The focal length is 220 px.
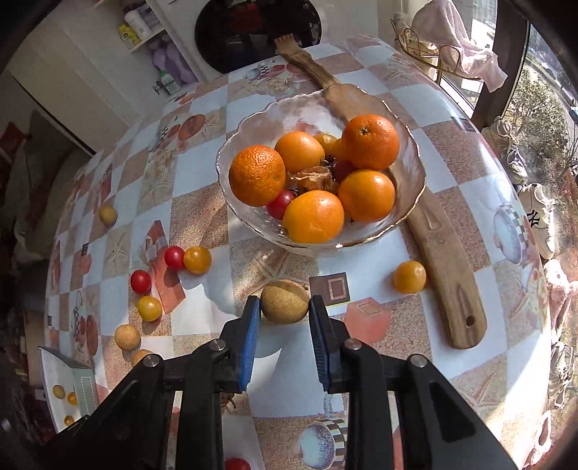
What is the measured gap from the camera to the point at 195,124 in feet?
0.791

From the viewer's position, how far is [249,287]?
153mm

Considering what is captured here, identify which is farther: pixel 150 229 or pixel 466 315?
pixel 150 229

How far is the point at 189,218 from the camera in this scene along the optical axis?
7.42 inches

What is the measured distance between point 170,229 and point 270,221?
0.107 metres

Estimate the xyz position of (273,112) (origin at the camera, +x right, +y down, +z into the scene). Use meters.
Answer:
(-0.008, -0.100, 0.145)

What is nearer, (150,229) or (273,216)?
(273,216)

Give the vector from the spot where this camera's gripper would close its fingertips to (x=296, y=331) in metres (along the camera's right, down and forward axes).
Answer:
(0.007, 0.018, 0.006)

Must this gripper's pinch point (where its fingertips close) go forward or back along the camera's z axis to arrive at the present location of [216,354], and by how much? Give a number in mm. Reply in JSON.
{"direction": "back", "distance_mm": 57}

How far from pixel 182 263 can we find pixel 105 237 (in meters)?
0.171

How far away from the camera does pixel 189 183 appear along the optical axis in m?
0.204

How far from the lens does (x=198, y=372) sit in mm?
61

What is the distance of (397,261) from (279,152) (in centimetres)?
10.9

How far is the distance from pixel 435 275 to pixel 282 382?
11.9 cm

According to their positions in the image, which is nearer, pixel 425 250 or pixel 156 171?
pixel 425 250

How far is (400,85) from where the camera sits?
6.79 inches

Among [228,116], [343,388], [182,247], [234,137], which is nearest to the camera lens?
[343,388]

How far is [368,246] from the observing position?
0.141m

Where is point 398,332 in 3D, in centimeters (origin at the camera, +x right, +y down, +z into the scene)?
(7.2, 5.3, 11.8)

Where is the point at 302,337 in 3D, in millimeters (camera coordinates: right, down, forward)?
(12, 57, 133)

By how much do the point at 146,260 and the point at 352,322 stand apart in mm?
190

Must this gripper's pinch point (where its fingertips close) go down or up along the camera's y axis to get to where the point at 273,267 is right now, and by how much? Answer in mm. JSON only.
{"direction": "up", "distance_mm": 22}

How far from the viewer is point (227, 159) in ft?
0.435

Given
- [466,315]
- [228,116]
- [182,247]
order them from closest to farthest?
[466,315] → [182,247] → [228,116]

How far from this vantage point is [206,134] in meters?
0.226

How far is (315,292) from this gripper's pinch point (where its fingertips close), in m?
0.024

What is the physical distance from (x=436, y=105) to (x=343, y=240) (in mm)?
185
